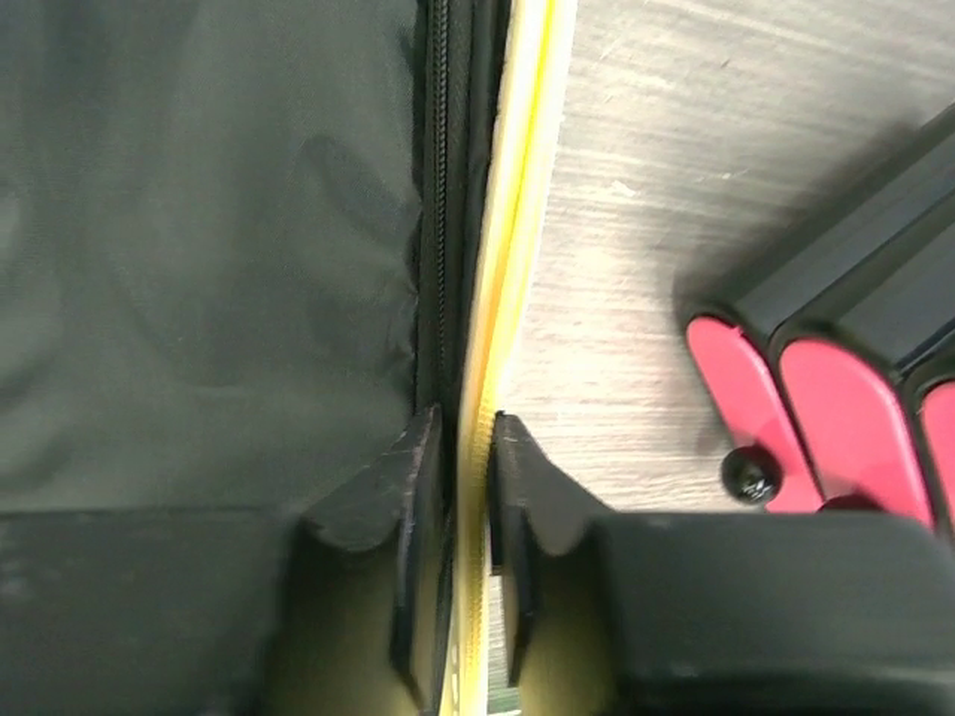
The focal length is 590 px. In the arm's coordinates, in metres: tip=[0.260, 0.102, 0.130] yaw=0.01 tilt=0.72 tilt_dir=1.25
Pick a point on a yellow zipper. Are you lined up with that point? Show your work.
Yellow zipper: pixel (531, 90)
Going straight down, the gripper lands at: (468, 427)
Offset right in the picture ≈ 0.010 m
Offset up in the picture ≈ 0.078 m
Picture right, in the arm's axes = (cos(yaw), sin(yaw)) = (cos(0.01), sin(0.01)) = (1.000, 0.010)
Picture up, in the arm's axes = (-sin(yaw), cos(yaw)) = (-0.010, 1.000)
Move = offset right * picture right + offset up * picture up = 0.010 * (1.000, 0.010) + 0.078 * (-0.010, 1.000) = (0.009, 0.078) m
New position = tip + move = (0.260, 0.102) + (0.009, 0.078) = (0.269, 0.180) m
Length of the move = sqrt(0.009^2 + 0.078^2) = 0.079 m
Lined up (within 0.02 m)? 0.079 >= 0.02, so no
